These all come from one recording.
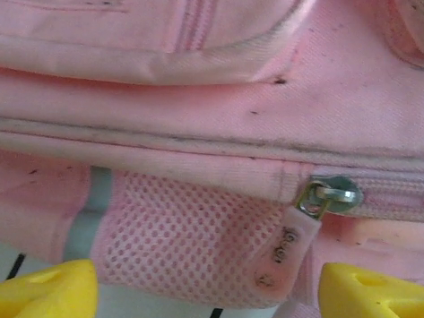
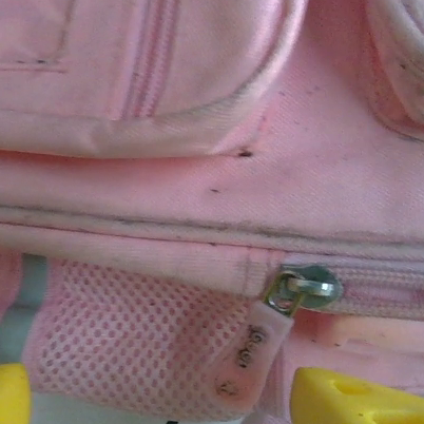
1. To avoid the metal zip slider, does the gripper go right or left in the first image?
left
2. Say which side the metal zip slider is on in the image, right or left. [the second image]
right
